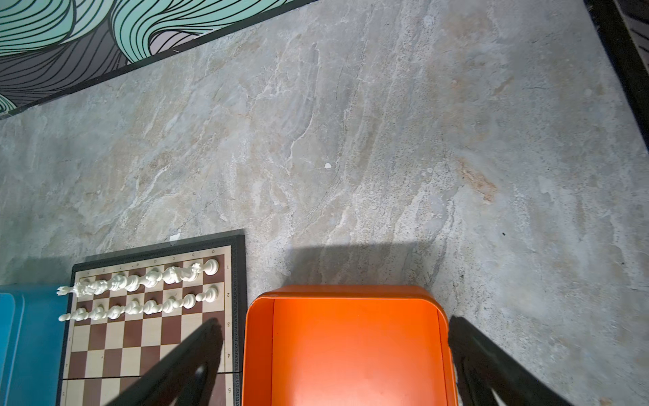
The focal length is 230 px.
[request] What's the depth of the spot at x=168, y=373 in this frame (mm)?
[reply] Roughly 68 millimetres
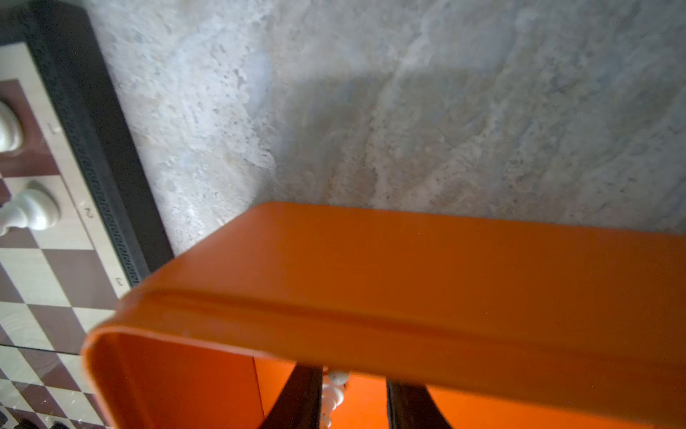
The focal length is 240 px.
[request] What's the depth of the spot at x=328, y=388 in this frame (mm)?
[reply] Roughly 117 millimetres
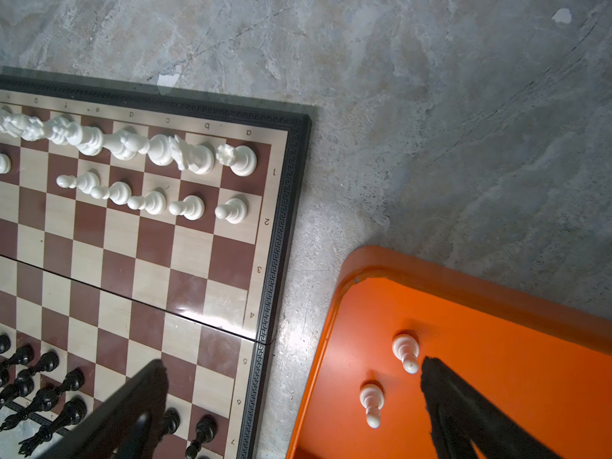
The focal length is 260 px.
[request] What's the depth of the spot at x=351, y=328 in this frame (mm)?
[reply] Roughly 178 millimetres
